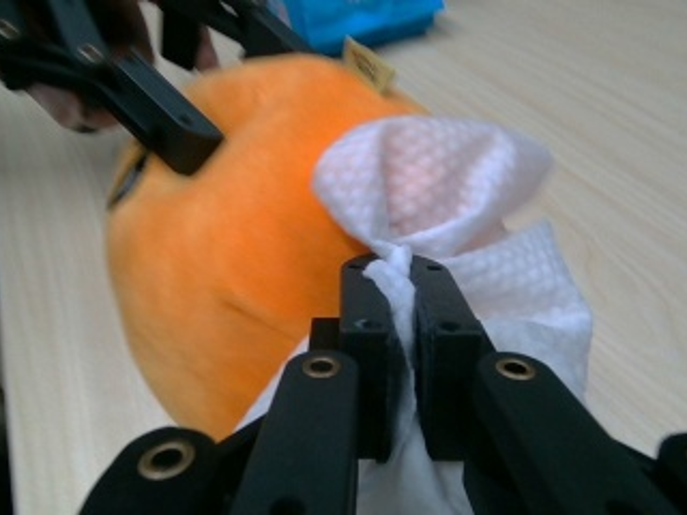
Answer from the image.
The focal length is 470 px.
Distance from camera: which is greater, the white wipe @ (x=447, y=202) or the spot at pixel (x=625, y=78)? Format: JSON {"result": "spot at pixel (x=625, y=78)"}
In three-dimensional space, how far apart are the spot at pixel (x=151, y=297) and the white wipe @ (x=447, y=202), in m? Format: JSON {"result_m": 0.088}
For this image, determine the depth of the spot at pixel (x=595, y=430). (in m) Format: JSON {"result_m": 0.055}
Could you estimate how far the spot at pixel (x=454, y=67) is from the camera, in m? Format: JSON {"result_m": 0.334}
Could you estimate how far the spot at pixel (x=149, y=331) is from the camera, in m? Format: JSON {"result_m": 0.123}
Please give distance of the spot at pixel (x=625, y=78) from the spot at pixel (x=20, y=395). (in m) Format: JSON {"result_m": 0.385}
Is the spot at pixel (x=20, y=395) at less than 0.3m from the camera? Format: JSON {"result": true}
